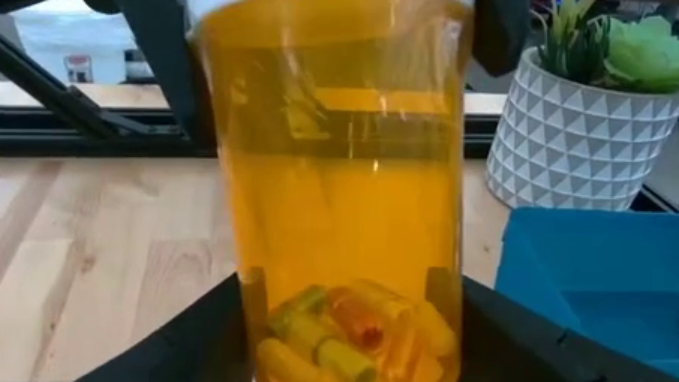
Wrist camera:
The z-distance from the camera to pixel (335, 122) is 0.068 meters.
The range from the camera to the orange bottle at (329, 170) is 0.070 meters.
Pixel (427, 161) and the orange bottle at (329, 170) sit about 0.015 meters from each other.
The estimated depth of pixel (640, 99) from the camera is 0.375 meters.
